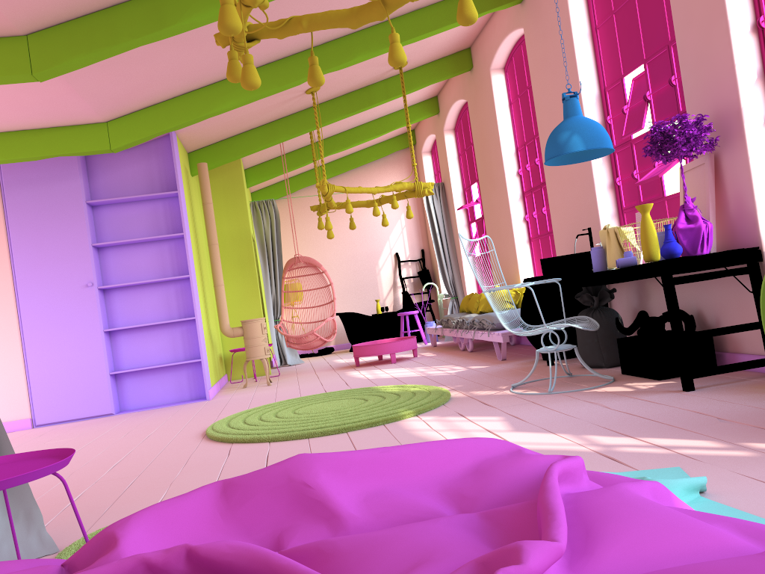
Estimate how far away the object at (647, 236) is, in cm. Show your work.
Opposite edges: (643, 203), (652, 261)
Actual size ≈ 39.0 cm
Size in pixels = √((652 - 643)² + (261 - 203)²) = 59 px
Focal length ≈ 660 px
Depth = focal length × actual size / size in pixels = 660 × 39.0 / 59 = 436.3 cm
